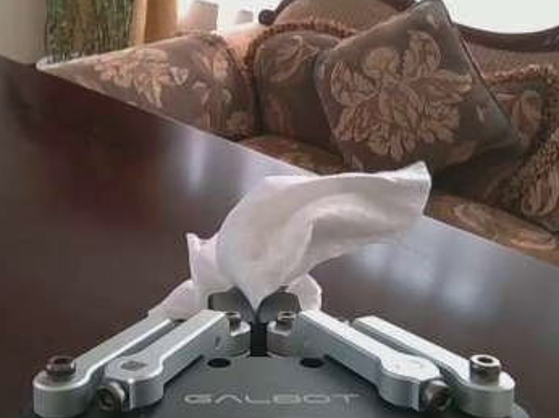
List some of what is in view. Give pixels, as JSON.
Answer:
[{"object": "white paper wad", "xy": [307, 225]}]

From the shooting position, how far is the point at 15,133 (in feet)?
1.553

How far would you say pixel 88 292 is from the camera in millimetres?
316

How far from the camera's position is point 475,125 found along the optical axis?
1.265 m

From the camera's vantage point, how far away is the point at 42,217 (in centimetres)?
37.3

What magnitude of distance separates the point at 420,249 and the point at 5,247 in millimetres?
245

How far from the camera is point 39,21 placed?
2.736m

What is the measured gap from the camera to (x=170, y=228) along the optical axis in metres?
0.381

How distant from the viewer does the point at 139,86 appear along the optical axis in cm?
131.4

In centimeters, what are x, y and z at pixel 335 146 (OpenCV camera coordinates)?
(12.5, -14.7, 147.4)

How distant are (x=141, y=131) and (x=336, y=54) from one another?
95.1cm

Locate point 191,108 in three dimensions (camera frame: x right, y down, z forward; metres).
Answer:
(-0.201, -0.227, 1.410)

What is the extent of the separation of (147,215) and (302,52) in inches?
45.25

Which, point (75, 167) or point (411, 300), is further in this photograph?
point (75, 167)

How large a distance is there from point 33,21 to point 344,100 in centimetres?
197.5

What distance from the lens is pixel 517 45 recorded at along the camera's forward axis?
4.909 feet

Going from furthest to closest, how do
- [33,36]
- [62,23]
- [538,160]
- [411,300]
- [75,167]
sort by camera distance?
[33,36] → [62,23] → [538,160] → [75,167] → [411,300]

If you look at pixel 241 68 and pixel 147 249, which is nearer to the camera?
pixel 147 249
